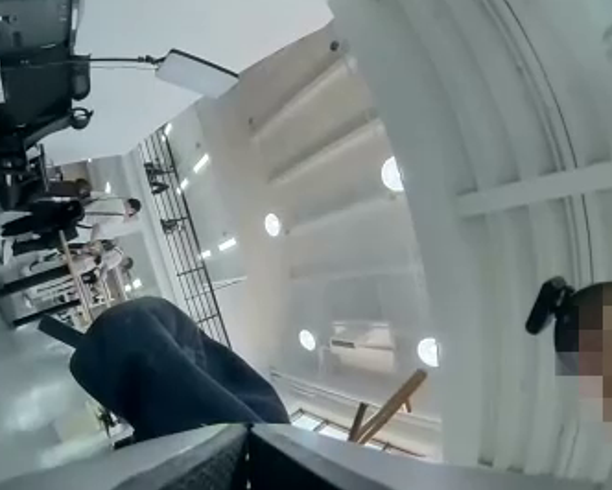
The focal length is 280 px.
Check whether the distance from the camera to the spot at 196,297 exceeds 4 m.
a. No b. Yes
b.

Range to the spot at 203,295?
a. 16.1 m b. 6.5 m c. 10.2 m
b.

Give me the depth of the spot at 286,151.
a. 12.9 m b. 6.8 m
b.

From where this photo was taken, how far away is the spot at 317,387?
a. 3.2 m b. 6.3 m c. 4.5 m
b.

